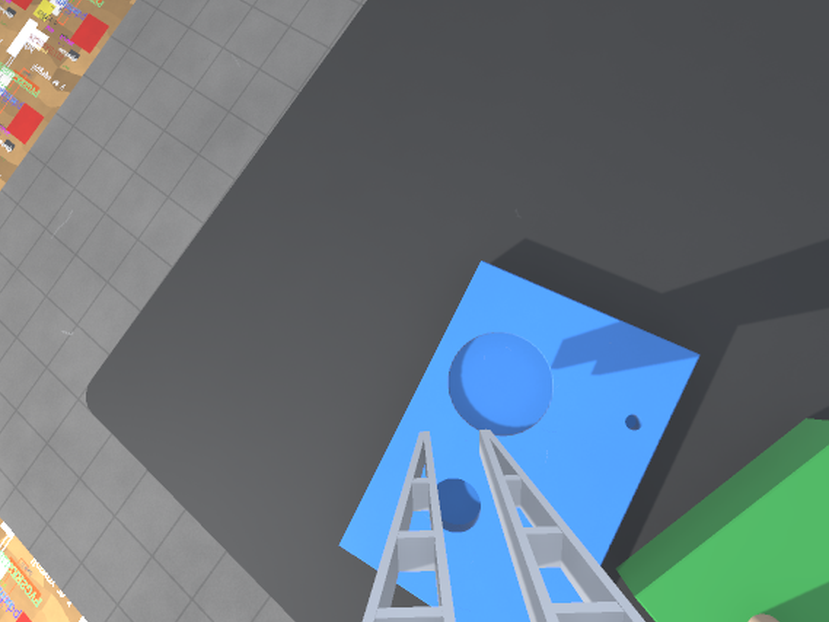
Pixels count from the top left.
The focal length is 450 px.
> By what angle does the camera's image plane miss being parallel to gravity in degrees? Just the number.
77
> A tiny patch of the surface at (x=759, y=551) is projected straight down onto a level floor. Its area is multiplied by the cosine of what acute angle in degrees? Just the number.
0
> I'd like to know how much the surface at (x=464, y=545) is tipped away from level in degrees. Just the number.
0
